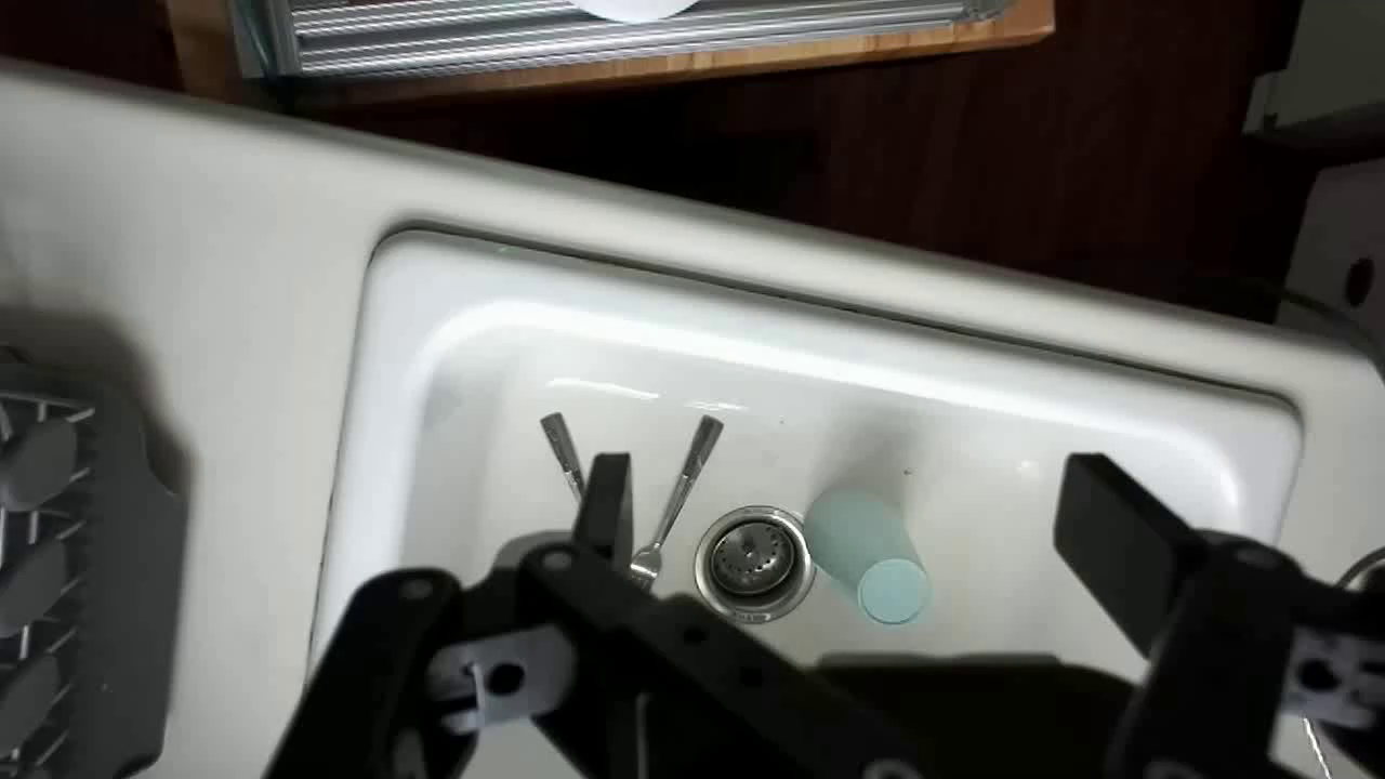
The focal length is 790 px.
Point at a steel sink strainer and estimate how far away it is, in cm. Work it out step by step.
Pixel: (752, 571)
Endpoints: (697, 583), (806, 547)
Apparent size = √((806 − 697)² + (583 − 547)²) = 115 px
True size ≈ 11.1 cm
Distance = focal length × true size / apparent size = 790 × 11.1 / 115 = 76.3 cm
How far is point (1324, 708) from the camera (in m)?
0.11
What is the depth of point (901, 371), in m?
0.51
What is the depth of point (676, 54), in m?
0.56
